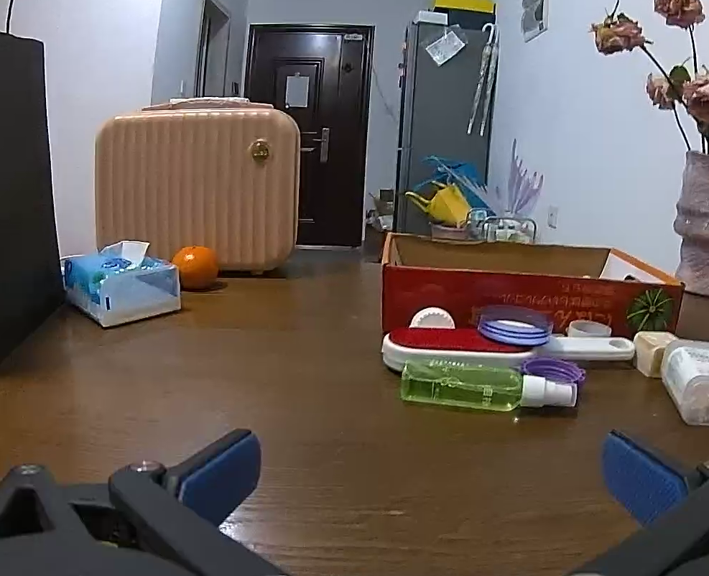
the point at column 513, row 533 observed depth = 244 millimetres
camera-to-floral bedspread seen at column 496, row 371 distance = not in frame
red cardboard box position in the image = column 529, row 296
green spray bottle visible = yes
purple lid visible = yes
